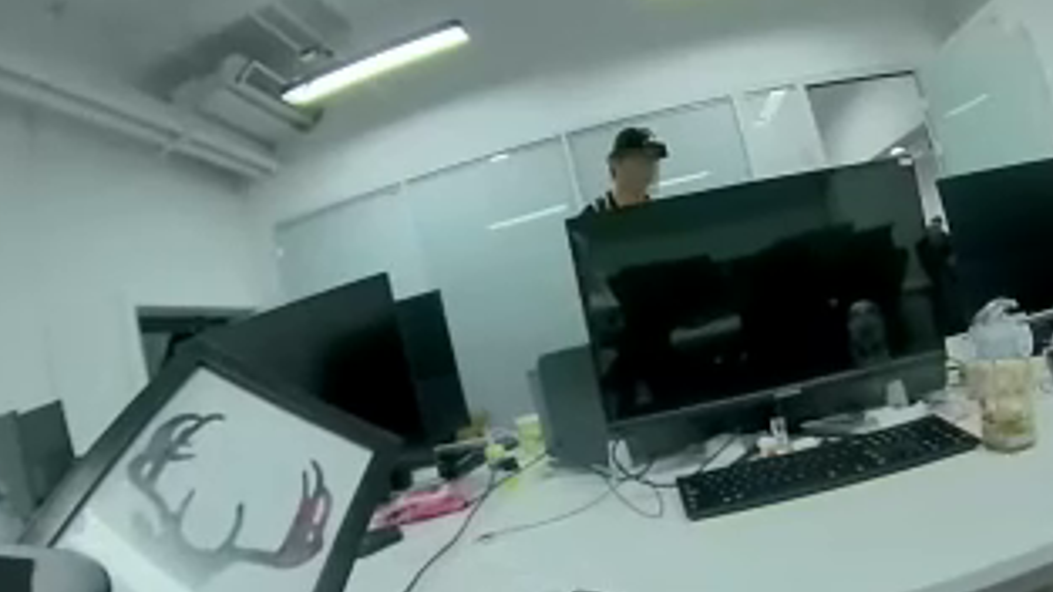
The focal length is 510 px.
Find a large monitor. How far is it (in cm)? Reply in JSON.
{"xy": [751, 294], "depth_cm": 77.5}
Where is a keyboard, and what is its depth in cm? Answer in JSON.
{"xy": [825, 465], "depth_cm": 65.1}
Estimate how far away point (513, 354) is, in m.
3.319
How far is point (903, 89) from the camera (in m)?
2.885
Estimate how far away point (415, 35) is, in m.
2.467
